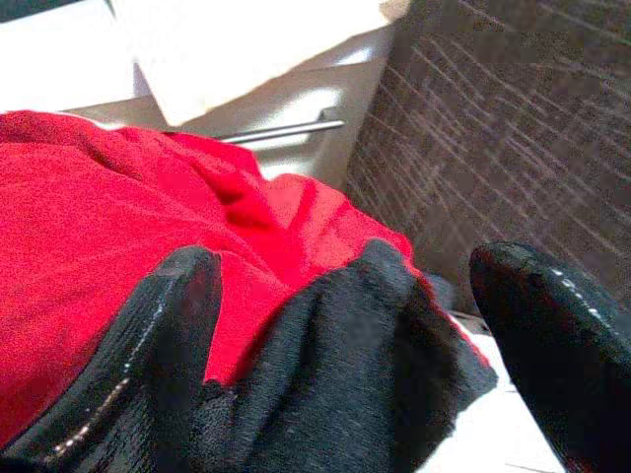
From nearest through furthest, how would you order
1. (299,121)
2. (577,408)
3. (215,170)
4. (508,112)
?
(577,408)
(215,170)
(508,112)
(299,121)

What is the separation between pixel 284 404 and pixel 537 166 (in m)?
0.190

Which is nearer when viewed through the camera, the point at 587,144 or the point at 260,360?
the point at 260,360

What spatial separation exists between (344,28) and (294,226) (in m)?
0.225

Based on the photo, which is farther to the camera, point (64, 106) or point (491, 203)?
point (64, 106)

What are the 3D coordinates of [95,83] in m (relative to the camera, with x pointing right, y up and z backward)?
(-0.172, 0.115, -0.310)

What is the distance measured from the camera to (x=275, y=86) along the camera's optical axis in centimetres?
34.6

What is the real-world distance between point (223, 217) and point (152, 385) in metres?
0.123

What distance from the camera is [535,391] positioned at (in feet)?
0.254

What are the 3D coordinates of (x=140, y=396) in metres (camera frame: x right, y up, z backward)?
(-0.027, -0.025, -0.060)

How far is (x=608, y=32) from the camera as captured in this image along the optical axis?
7.10 inches

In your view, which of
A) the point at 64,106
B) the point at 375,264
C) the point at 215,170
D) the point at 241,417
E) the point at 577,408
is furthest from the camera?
the point at 64,106

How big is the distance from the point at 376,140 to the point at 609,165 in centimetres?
21.2

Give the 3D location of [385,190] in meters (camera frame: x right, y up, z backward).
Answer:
(0.063, 0.037, -0.366)

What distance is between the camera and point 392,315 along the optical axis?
11.4 centimetres

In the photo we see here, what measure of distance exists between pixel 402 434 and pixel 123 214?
10.8 cm

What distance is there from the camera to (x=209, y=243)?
0.142 metres

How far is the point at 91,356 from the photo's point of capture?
0.201 ft

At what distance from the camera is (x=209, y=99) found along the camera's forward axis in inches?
11.91

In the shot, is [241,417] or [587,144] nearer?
[241,417]

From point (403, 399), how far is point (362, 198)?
0.310 metres

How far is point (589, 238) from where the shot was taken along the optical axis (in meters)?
0.191

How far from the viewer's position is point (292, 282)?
0.150 m
